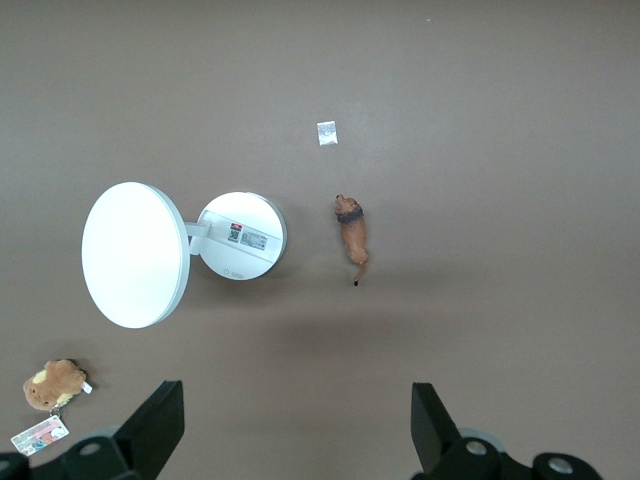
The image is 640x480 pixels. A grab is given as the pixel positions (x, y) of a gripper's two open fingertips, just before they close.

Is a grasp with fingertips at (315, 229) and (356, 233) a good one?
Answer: No

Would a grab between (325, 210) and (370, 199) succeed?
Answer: Yes

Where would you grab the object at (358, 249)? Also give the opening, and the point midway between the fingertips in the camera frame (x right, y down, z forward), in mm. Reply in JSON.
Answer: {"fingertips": [[330, 226], [371, 219]], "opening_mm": 52, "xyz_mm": [35, -27, 489]}

